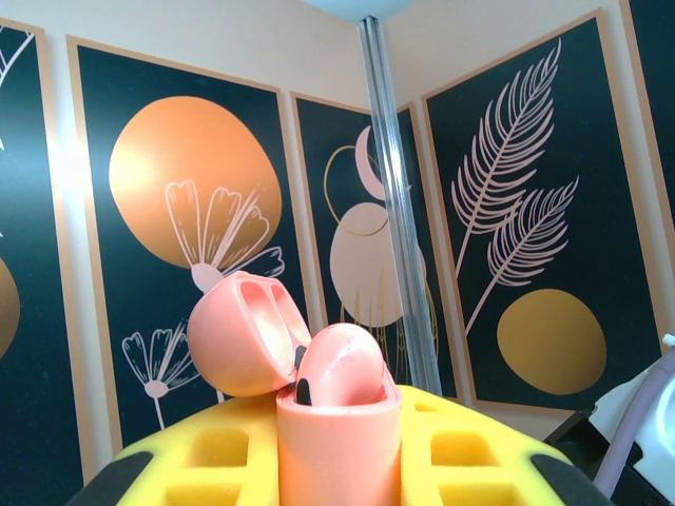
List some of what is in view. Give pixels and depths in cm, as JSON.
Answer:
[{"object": "metal post", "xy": [396, 212], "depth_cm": 89.1}, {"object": "case", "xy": [338, 452], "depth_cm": 6.3}]

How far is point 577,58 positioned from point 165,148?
641 millimetres

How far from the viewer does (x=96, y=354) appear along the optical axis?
0.488 metres

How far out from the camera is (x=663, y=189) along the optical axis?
1.908ft

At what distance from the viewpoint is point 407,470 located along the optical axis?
0.064 metres

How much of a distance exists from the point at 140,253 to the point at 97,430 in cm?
21.5

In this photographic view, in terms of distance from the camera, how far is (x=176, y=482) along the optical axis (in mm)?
60

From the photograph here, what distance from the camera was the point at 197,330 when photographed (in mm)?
76

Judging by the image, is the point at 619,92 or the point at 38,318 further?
the point at 619,92

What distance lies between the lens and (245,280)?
80mm

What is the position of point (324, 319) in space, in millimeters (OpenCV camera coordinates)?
(-20, 113, 733)

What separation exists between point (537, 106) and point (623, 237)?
253 millimetres

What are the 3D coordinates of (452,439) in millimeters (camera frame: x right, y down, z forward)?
(20, 31, 71)

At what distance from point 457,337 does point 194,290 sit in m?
0.522

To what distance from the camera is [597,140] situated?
63.5cm

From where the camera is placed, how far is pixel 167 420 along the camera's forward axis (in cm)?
53.0

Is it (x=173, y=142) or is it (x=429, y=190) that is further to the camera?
(x=429, y=190)

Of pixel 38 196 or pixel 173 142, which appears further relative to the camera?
pixel 173 142
